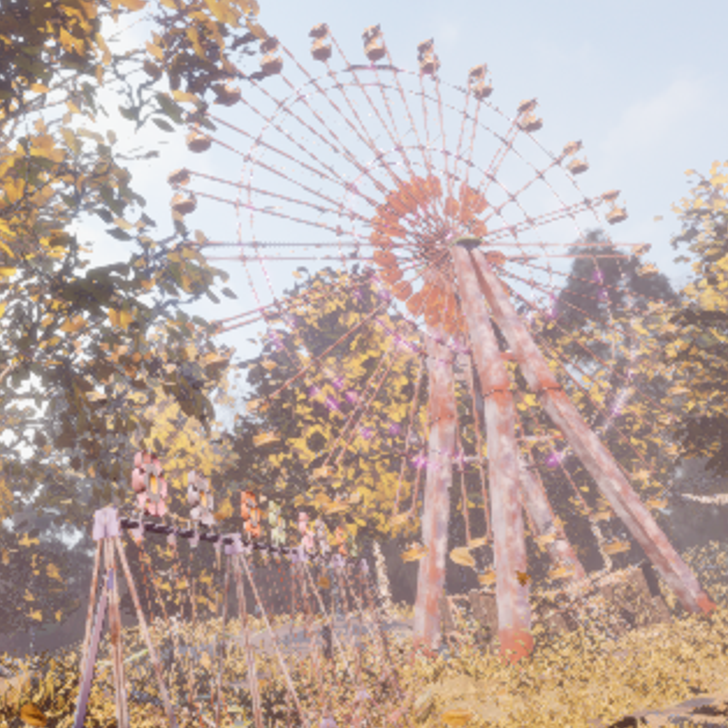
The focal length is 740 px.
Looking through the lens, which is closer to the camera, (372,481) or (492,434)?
(492,434)

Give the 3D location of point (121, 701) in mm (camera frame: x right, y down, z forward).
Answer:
(-3361, 4555, 10067)

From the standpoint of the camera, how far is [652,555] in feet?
166

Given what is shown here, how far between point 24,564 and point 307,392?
29096mm

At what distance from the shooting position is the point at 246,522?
58.9 ft

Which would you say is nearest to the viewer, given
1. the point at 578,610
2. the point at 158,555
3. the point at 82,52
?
the point at 82,52

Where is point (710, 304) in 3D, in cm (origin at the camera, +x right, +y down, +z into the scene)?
(1936, -372, 4687)

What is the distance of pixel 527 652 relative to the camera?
137ft

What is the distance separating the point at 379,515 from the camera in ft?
177

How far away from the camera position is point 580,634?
4349 cm

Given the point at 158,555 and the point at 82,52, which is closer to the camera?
the point at 82,52

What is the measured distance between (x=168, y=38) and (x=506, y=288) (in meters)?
42.2

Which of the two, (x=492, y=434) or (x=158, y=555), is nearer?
(x=492, y=434)

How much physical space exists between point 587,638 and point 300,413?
81.6 feet

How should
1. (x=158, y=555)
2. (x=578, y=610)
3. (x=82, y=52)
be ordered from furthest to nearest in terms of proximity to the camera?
(x=158, y=555) > (x=578, y=610) > (x=82, y=52)

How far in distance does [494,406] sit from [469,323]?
21.5 feet

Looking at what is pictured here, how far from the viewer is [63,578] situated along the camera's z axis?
5704 cm

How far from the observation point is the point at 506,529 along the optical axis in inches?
1769

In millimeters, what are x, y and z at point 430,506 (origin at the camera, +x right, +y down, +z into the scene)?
(3850, 9258, 51993)

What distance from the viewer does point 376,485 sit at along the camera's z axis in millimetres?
56193

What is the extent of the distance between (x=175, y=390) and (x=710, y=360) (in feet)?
105

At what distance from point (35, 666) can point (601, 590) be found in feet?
124

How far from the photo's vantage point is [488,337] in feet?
169
